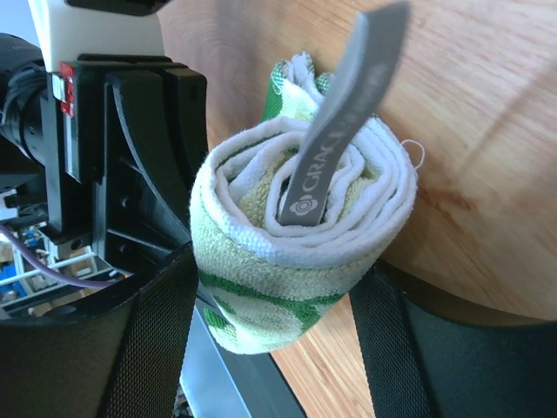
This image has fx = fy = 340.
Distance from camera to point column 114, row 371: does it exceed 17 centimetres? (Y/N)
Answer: N
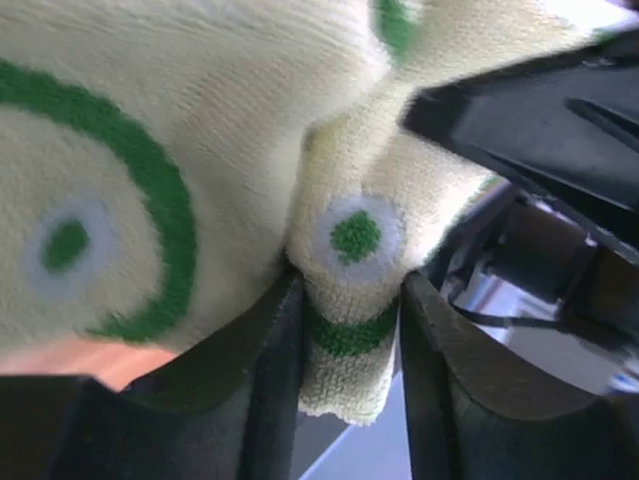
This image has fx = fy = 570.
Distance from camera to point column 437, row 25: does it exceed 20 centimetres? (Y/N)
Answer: N
